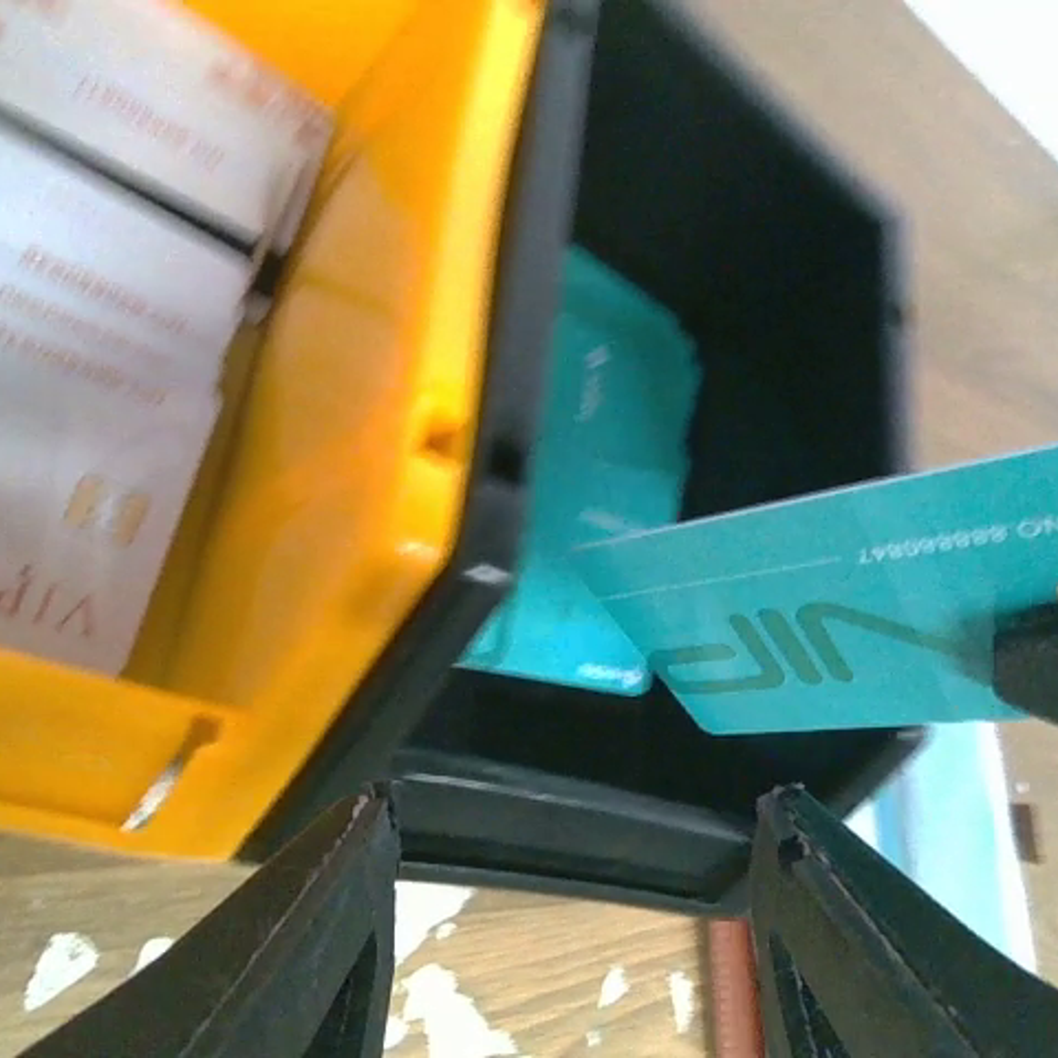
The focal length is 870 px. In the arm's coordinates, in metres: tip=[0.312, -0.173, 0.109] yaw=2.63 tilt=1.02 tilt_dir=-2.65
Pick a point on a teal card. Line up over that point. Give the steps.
Teal card: at (843, 607)
Where the gripper would land: (281, 855)
Offset right in the picture ≈ 0.051 m
Offset up in the picture ≈ 0.036 m
Picture right, in the arm's axes = (cos(yaw), sin(yaw)) = (cos(2.63), sin(2.63)) = (-0.872, 0.490)
Picture up, in the arm's axes = (-sin(yaw), cos(yaw)) = (-0.490, -0.872)
Move = offset right · picture right + offset up · picture up = 0.051 · (-0.872, 0.490) + 0.036 · (-0.490, -0.872) = (-0.062, -0.006) m
New position = tip + move = (0.312, -0.173) + (-0.062, -0.006) = (0.250, -0.179) m
Length of the move = √((-0.062)² + (-0.006)²) = 0.062 m
Lined up before the move (within 0.02 m)? 0.062 ≥ 0.02, so no
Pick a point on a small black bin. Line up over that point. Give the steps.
Small black bin: at (543, 787)
Where the gripper would land: (281, 855)
Offset right in the picture ≈ 0.034 m
Offset up in the picture ≈ 0.011 m
Picture right, in the arm's axes = (cos(yaw), sin(yaw)) = (cos(2.63), sin(2.63)) = (-0.872, 0.490)
Picture up, in the arm's axes = (-sin(yaw), cos(yaw)) = (-0.490, -0.872)
Move = offset right · picture right + offset up · picture up = 0.034 · (-0.872, 0.490) + 0.011 · (-0.490, -0.872) = (-0.035, 0.007) m
New position = tip + move = (0.312, -0.173) + (-0.035, 0.007) = (0.277, -0.166) m
Length of the move = √((-0.035)² + 0.007²) = 0.036 m
Lined up before the move (within 0.02 m)? 0.036 ≥ 0.02, so no
